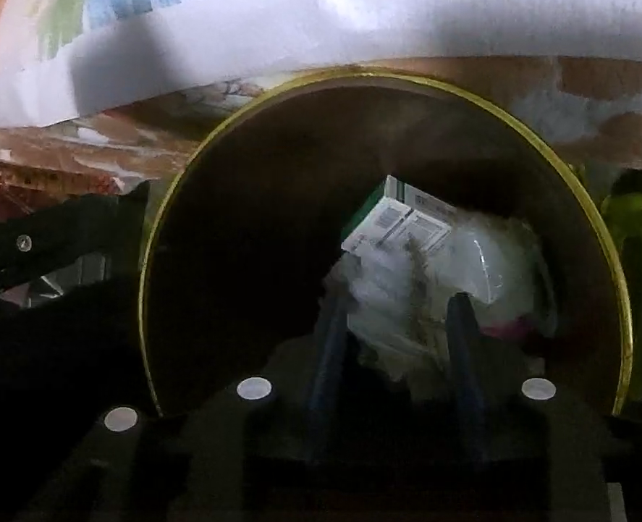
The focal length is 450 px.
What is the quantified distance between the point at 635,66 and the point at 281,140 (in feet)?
0.60

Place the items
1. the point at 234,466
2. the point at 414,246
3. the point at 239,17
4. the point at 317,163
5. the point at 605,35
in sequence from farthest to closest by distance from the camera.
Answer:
1. the point at 414,246
2. the point at 317,163
3. the point at 239,17
4. the point at 605,35
5. the point at 234,466

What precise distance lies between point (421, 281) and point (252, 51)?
239 mm

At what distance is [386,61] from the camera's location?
166mm

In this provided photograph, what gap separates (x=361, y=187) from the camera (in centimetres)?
32.4

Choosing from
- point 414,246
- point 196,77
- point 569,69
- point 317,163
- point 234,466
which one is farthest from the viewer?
point 414,246

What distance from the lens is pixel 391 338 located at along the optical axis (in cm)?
35.5

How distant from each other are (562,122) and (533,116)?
0.01 meters

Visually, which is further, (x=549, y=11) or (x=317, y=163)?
(x=317, y=163)

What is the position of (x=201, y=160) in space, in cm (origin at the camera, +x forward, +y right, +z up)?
(22.7, -6.5, 5.1)

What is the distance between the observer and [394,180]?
0.31 metres

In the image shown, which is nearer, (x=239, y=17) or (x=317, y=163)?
(x=239, y=17)

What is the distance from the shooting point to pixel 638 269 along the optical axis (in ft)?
1.19

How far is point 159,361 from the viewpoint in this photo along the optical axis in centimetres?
25.0

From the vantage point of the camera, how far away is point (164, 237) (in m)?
0.24

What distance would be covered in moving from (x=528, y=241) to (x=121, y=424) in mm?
274

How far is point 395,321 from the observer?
1.170 ft

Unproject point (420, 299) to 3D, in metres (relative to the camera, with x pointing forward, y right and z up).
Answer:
(0.361, 0.081, -0.032)

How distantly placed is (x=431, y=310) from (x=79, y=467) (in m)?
0.32

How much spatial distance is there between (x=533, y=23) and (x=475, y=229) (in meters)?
0.17

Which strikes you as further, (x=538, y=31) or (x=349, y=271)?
(x=349, y=271)

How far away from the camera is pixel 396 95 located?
0.581ft

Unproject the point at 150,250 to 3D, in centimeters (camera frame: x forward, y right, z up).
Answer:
(24.2, -9.8, 0.4)
